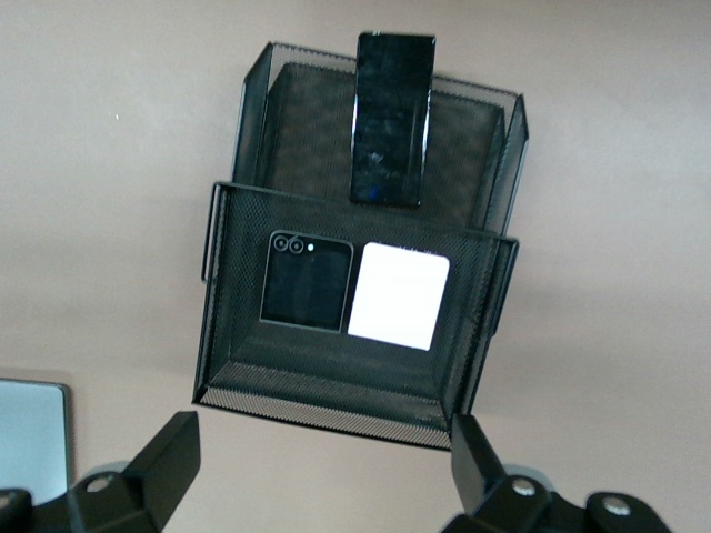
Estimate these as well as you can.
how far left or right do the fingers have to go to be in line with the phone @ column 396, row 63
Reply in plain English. It comes to 0.046 meters to the right.
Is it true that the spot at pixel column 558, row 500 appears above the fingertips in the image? No.
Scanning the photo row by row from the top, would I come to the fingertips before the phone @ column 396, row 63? No.
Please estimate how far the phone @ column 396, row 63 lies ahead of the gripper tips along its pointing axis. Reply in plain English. 0.239 meters or so.
